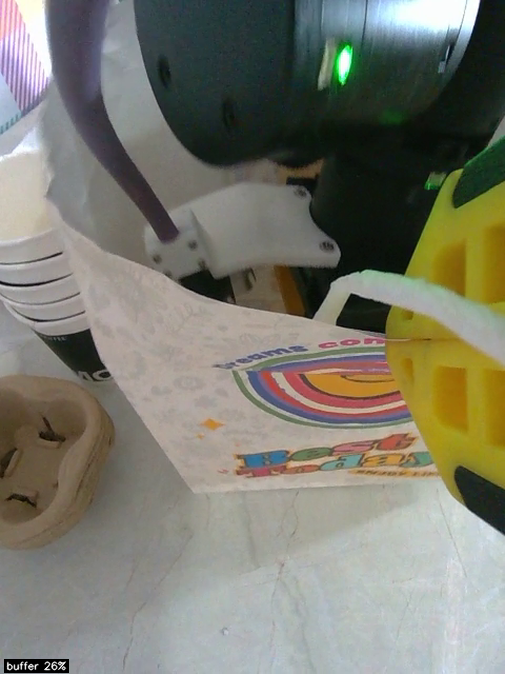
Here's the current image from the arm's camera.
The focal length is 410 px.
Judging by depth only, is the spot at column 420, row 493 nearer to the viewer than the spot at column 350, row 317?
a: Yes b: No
b: No
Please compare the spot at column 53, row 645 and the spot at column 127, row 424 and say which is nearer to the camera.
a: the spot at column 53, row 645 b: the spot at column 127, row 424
a: the spot at column 53, row 645
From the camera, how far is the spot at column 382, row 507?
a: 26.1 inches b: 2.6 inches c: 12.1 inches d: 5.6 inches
c: 12.1 inches
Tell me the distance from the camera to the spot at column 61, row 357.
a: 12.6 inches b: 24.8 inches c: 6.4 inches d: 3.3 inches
a: 12.6 inches
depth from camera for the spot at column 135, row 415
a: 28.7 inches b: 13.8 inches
b: 13.8 inches
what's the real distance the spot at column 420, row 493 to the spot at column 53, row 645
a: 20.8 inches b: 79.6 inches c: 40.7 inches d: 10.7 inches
d: 10.7 inches
